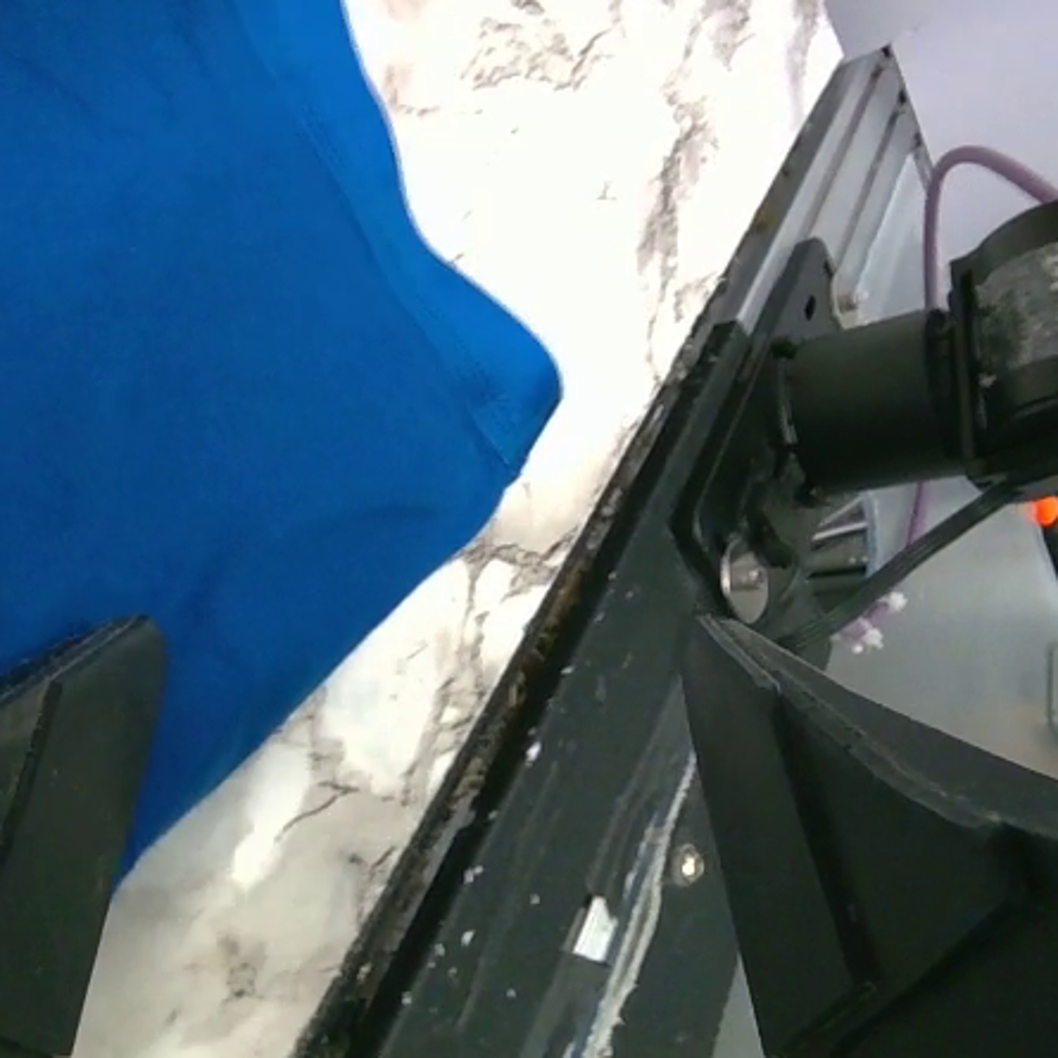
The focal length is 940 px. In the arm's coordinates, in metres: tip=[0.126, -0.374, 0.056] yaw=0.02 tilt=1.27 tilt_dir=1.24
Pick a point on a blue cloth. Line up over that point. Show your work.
Blue cloth: pixel (82, 334)
Spot straight below the gripper: (260, 661)
Offset right in the picture ≈ -0.043 m
Offset up in the picture ≈ 0.051 m
Picture right, in the arm's axes = (cos(yaw), sin(yaw)) = (cos(0.02), sin(0.02)) = (1.000, 0.020)
Picture up, in the arm's axes = (-sin(yaw), cos(yaw)) = (-0.020, 1.000)
Move = offset right * picture right + offset up * picture up = -0.043 * (1.000, 0.020) + 0.051 * (-0.020, 1.000) = (-0.044, 0.050) m
Goal = tip + move = (0.126, -0.374) + (-0.044, 0.050) = (0.082, -0.324) m
Distance to move = sqrt((-0.044)^2 + 0.050^2) = 0.067 m
Already lined up (within 0.02 m)? 0.067 >= 0.02, so no
